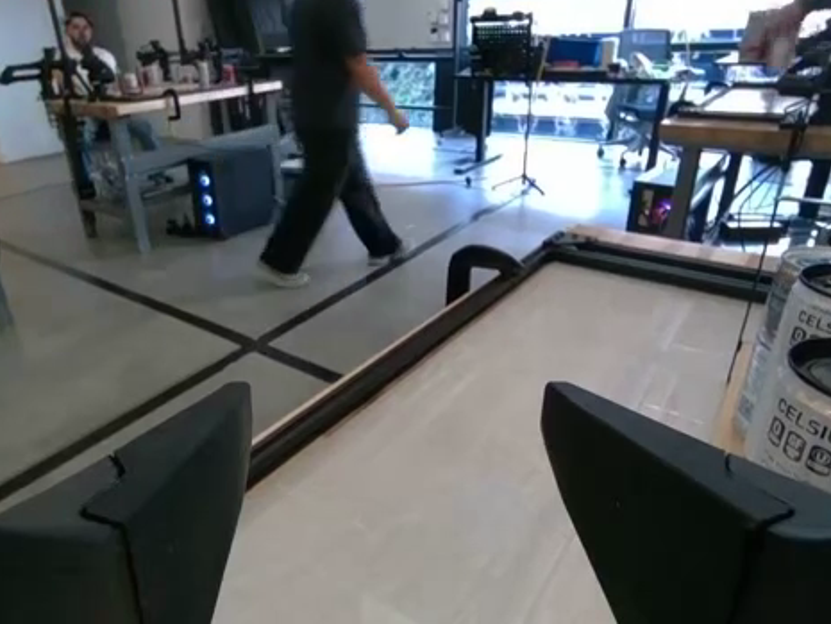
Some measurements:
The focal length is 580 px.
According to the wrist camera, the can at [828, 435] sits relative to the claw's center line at 6 cm down.
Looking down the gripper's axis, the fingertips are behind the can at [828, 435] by 8 cm.
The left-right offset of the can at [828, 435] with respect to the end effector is 16 cm to the right.
